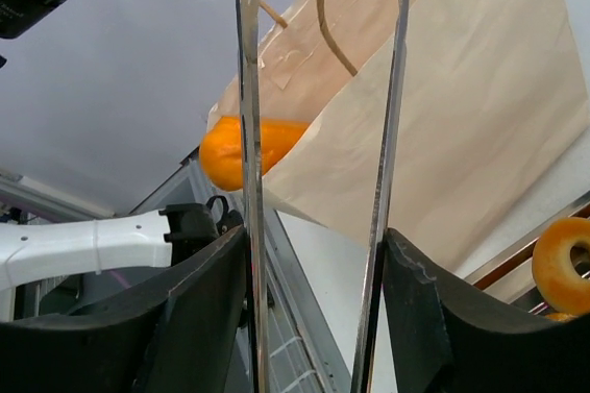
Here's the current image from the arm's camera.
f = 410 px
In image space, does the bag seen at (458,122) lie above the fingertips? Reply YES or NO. YES
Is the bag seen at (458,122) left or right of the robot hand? right
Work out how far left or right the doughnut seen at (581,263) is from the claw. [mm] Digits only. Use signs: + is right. 244
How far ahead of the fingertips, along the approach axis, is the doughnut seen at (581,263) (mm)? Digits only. 111
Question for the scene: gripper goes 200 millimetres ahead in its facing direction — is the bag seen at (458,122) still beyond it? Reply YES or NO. NO
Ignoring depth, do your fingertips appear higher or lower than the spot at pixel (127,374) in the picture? higher
